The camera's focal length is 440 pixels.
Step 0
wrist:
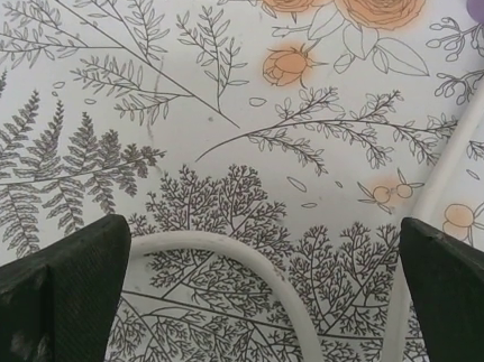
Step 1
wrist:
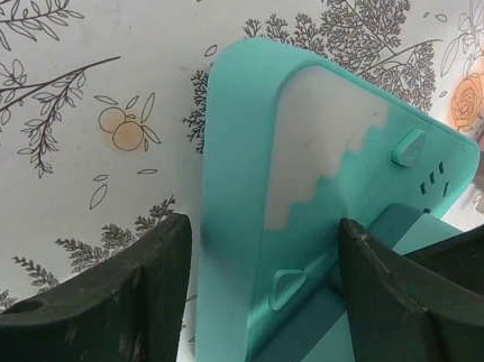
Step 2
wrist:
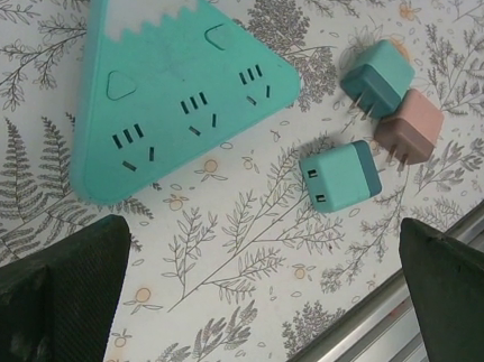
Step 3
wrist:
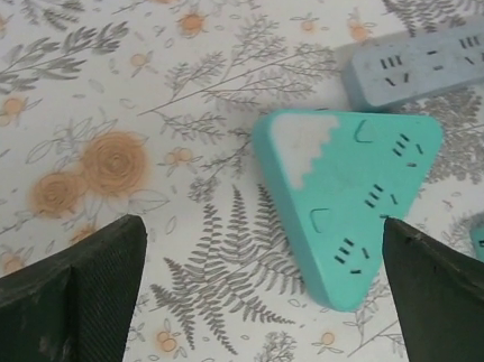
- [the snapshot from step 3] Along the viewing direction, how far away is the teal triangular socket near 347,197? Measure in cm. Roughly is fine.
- 28 centimetres
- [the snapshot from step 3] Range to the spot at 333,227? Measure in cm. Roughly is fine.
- 28 centimetres
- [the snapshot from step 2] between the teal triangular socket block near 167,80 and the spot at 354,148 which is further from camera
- the spot at 354,148
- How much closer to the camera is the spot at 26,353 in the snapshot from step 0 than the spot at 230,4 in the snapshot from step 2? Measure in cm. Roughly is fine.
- 21 centimetres
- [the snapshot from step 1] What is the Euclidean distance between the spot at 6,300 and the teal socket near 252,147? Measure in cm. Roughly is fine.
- 9 centimetres
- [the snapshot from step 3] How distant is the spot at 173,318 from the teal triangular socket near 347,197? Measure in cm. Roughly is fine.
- 14 centimetres
